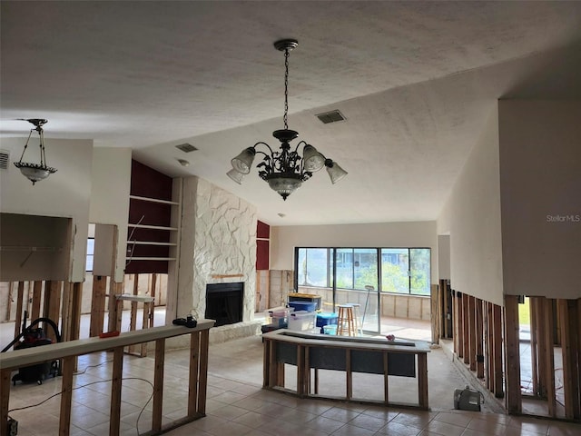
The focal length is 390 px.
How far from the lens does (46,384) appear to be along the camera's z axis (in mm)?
4977

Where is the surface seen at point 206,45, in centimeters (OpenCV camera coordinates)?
(-53, -109, 245)

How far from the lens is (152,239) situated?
7.79 m

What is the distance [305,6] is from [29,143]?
13.4 feet

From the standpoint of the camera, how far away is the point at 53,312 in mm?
5340

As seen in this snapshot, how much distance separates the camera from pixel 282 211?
9.50 meters

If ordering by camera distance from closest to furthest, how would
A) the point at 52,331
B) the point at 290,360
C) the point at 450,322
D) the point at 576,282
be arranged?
1. the point at 576,282
2. the point at 290,360
3. the point at 52,331
4. the point at 450,322

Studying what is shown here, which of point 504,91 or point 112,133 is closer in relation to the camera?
point 504,91

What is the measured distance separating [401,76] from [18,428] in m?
4.84

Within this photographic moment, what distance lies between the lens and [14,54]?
2.25 metres

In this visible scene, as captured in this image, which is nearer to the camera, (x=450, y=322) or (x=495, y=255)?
(x=495, y=255)

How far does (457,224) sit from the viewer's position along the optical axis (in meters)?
6.12

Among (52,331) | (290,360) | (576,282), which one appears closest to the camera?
(576,282)

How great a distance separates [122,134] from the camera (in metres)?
5.27

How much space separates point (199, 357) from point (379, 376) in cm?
323

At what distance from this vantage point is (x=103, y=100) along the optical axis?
3285 millimetres

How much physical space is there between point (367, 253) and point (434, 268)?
1659 millimetres

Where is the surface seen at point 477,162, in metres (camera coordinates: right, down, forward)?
(2.37, -0.71, 4.88)

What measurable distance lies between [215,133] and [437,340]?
6276 millimetres

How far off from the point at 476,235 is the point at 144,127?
442 cm

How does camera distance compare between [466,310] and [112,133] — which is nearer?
[112,133]

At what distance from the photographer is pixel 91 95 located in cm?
312

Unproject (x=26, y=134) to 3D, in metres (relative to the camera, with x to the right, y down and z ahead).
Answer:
(-3.06, -0.96, 4.46)
